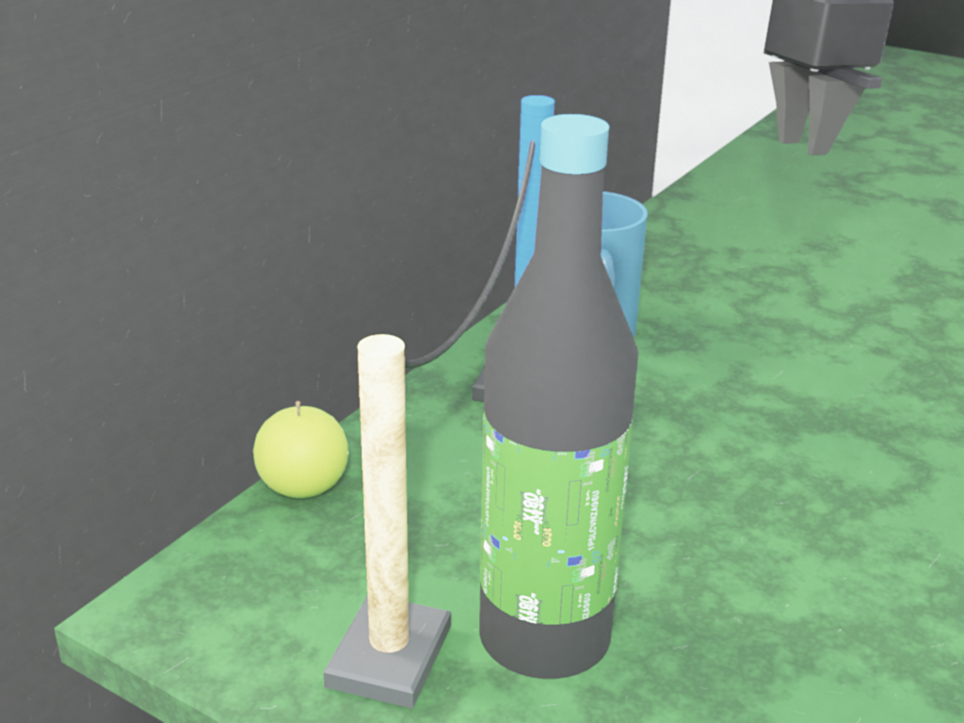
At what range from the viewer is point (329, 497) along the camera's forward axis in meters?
0.791

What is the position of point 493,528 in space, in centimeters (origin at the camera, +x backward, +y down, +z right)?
(-62.1, 8.7, 0.6)

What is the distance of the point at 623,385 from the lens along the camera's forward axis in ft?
1.880

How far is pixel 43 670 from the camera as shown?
3.807ft

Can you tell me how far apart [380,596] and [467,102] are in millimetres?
1000

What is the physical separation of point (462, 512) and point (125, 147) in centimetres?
50.3

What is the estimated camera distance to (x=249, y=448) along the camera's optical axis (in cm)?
133.9

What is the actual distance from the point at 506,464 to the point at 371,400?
7.7 centimetres

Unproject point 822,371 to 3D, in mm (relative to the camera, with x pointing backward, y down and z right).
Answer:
(-946, 8, 270)

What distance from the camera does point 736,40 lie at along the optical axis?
4118mm

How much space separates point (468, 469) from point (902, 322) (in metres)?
0.433

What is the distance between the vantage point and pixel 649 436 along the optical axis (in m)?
0.861

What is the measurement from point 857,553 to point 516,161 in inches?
40.21

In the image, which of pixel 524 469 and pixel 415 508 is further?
pixel 415 508

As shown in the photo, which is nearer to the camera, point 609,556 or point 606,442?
point 606,442

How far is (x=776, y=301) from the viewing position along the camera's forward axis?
105.0 centimetres

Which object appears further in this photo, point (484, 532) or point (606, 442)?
point (484, 532)

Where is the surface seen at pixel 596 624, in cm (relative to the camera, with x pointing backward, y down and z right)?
(-64.5, 14.2, 6.2)

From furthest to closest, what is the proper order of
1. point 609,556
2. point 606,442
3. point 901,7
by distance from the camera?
point 901,7 → point 609,556 → point 606,442

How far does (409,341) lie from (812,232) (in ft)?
1.905

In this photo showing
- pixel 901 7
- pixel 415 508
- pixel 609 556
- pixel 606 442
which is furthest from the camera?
pixel 901 7

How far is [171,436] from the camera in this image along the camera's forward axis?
122.1cm

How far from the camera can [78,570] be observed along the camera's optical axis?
45.72 inches
